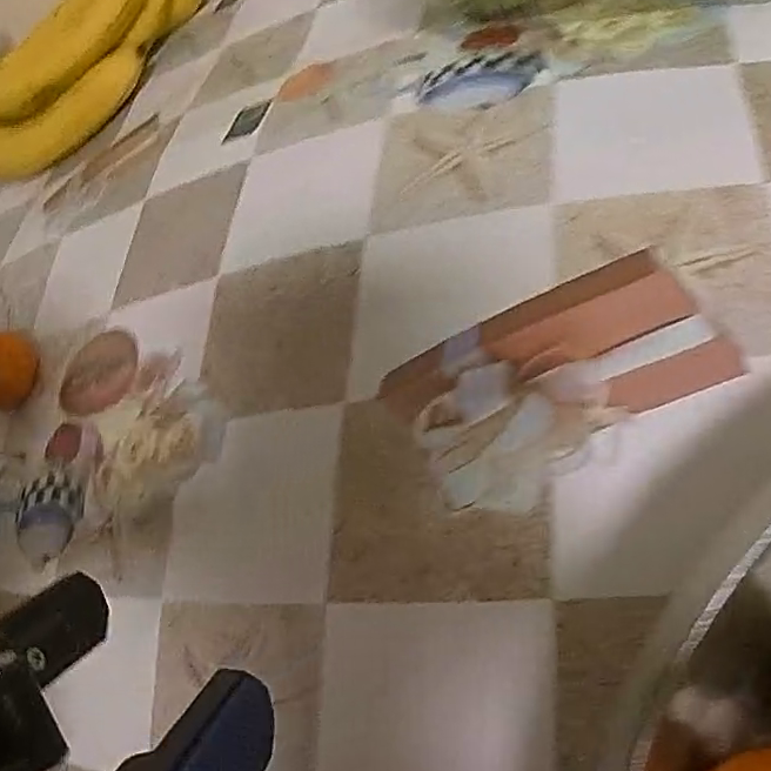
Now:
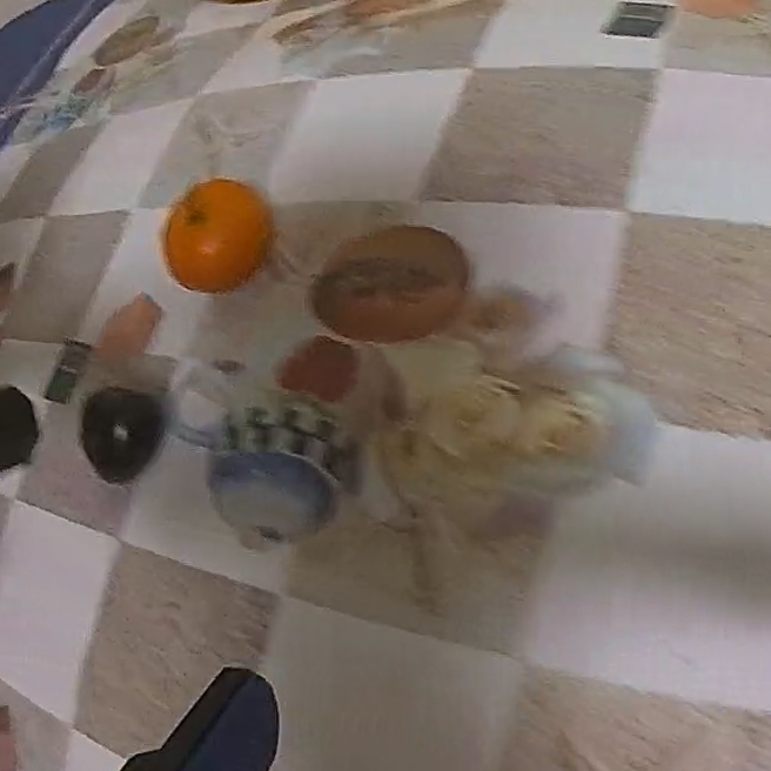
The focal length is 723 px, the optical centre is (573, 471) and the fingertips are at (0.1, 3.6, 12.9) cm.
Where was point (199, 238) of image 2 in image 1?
out of view
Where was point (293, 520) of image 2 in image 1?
[55, 544]
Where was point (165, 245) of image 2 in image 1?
out of view
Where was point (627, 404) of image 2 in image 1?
[211, 412]
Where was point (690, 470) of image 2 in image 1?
[245, 445]
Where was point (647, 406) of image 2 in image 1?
[222, 409]
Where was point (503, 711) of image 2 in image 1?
[156, 637]
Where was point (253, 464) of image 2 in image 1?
[35, 515]
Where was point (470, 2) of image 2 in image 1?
[153, 144]
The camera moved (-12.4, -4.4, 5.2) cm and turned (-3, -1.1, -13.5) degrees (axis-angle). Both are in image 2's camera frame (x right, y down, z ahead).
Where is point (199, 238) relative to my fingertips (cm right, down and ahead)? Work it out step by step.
In image 1: out of view, so can't triangulate
Estimated depth ≈ 19.0 cm
Right of the camera ≈ -11.3 cm
Down from the camera ≈ -7.1 cm
Offset = (right, down, depth) − fingertips = (-11.3, -7.1, 19.0) − (0.1, 3.6, 12.9) = (-11.4, -10.7, 6.1) cm
Is that point where the fingertips would close? no
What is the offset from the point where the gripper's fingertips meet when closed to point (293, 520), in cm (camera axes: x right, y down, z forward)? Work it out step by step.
In image 1: (55, 544)
Lens distortion: too large to triangulate
Estimated depth ≈ 18.2 cm
Right of the camera ≈ -7.4 cm
Down from the camera ≈ 1.3 cm
Offset = (right, down, depth) − fingertips = (-7.4, 1.3, 18.2) − (0.1, 3.6, 12.9) = (-7.5, -2.3, 5.3) cm
Is that point where the fingertips would close? no
